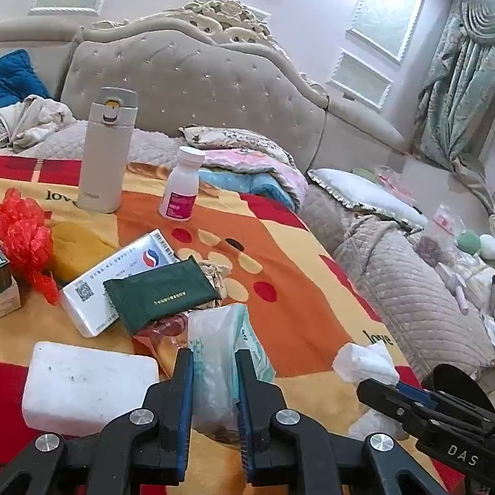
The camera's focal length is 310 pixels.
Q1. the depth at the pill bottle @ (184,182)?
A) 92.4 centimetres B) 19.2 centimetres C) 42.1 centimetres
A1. C

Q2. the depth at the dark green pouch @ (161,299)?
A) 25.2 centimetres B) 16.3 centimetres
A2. A

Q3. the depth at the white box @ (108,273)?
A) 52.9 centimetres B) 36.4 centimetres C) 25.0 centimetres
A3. C

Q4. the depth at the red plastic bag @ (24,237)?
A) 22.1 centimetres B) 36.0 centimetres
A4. A

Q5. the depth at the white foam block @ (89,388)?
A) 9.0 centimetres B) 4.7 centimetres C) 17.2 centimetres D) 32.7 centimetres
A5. C

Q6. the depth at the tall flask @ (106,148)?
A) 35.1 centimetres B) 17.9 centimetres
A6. A

